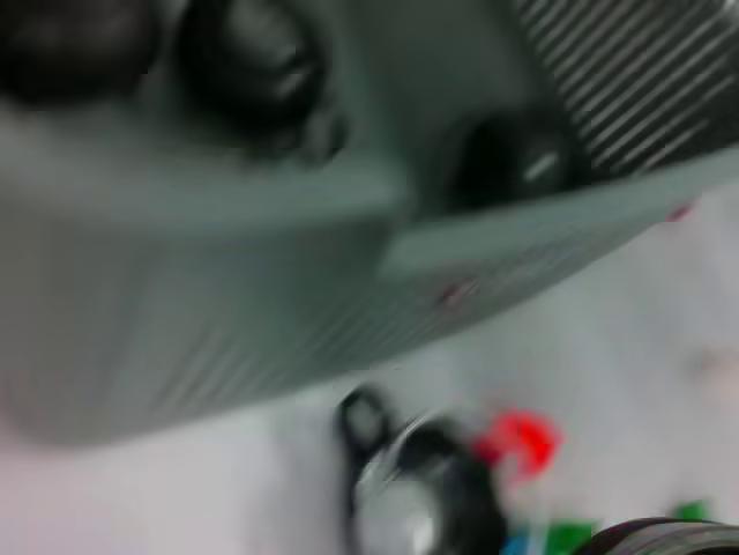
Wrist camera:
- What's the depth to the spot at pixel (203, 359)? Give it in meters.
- ~0.201 meters
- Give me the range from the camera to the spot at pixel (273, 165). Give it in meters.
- ~0.353 meters
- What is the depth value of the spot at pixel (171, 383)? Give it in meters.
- ~0.215 meters
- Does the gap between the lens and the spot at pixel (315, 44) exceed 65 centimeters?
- no
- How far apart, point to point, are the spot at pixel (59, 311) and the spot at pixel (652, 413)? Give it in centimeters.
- ~33.4 centimeters
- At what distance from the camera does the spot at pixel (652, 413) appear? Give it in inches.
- ~15.5 inches
